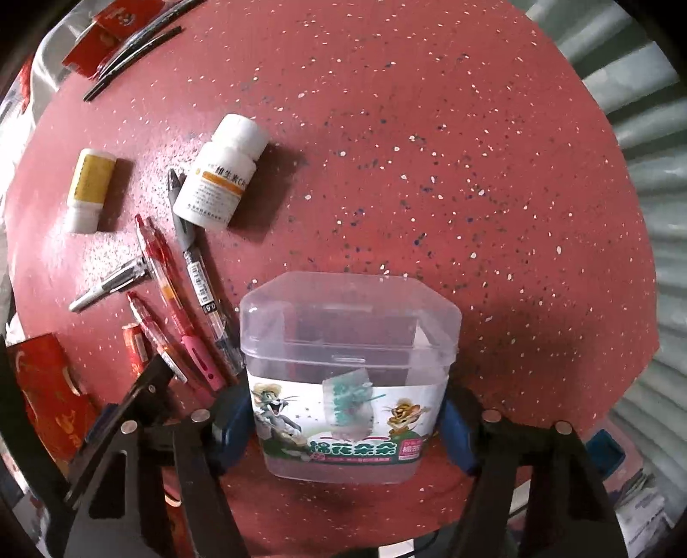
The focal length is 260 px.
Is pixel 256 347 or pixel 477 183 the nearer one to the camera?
pixel 256 347

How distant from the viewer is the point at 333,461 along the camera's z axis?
0.294ft

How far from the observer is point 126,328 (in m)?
0.141

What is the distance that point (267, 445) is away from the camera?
8.9 cm

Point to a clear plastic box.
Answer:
(348,343)

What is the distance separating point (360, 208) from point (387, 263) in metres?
0.032

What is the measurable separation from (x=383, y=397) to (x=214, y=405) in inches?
2.41

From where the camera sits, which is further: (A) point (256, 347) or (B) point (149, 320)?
(B) point (149, 320)

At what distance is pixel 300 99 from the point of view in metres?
0.122

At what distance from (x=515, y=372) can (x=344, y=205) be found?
152 millimetres

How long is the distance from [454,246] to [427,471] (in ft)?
0.535

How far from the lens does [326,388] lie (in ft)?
0.268

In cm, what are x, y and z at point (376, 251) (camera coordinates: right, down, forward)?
(1.6, -2.2, 13.6)

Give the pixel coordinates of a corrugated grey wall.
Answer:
[652, 141]

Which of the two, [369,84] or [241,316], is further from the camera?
[369,84]

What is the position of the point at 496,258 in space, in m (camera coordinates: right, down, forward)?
(0.087, -0.020, 0.135)

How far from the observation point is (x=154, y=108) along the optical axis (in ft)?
0.392

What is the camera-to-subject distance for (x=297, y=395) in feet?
0.271

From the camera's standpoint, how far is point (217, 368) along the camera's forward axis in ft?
0.485
